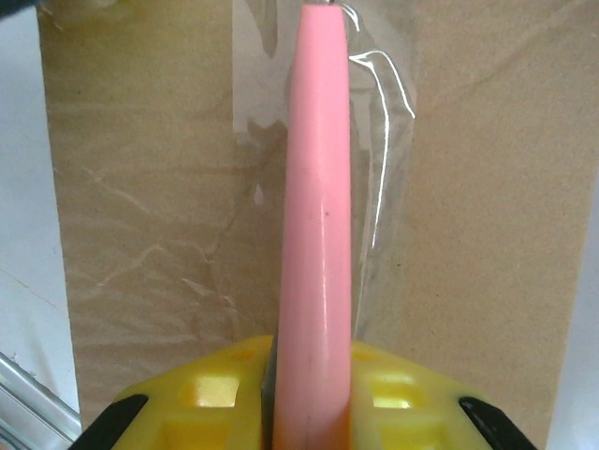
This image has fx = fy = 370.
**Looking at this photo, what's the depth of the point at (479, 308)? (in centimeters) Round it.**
roughly 10 centimeters

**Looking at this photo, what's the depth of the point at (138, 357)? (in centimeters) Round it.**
roughly 10 centimeters

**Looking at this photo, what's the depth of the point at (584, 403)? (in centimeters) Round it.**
roughly 29 centimeters

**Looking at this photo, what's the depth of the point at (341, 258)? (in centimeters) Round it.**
roughly 6 centimeters

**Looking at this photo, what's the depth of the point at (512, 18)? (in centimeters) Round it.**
roughly 8 centimeters

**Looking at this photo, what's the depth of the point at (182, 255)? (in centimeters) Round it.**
roughly 9 centimeters

